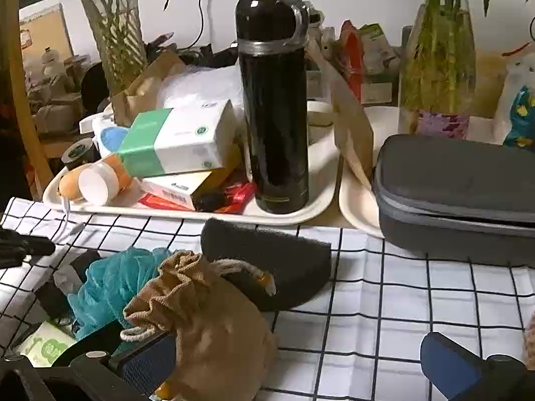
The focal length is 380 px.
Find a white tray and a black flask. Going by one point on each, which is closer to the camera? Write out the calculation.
White tray: at (356, 202), depth ≈ 42.5 cm
Black flask: at (270, 21), depth ≈ 27.9 cm
Comparison: 27.9 < 42.5
Closer to the camera: black flask
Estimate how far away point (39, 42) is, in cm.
95.8
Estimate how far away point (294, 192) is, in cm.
41.6
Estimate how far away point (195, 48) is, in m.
0.952
